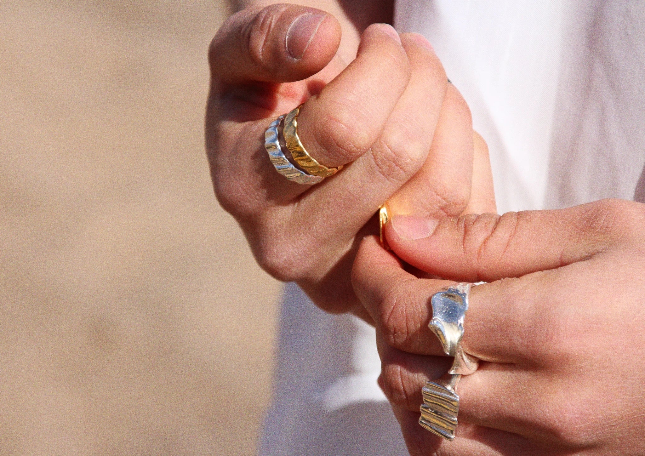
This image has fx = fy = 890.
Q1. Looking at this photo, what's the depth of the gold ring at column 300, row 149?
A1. approximately 252mm

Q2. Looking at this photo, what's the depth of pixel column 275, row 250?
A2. approximately 286mm

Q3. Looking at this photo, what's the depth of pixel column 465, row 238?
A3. approximately 256mm

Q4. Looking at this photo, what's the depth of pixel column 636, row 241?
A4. approximately 225mm

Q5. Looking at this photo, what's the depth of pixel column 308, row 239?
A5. approximately 280mm

